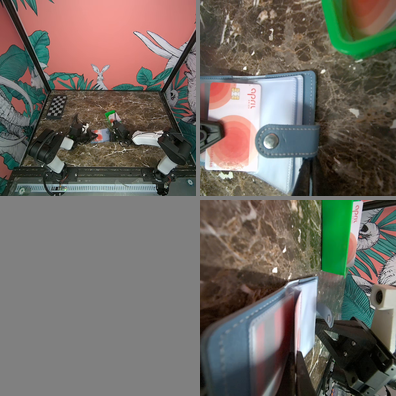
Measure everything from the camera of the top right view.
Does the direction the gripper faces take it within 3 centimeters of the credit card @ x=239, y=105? nope
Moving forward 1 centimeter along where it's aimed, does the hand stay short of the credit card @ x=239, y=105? yep
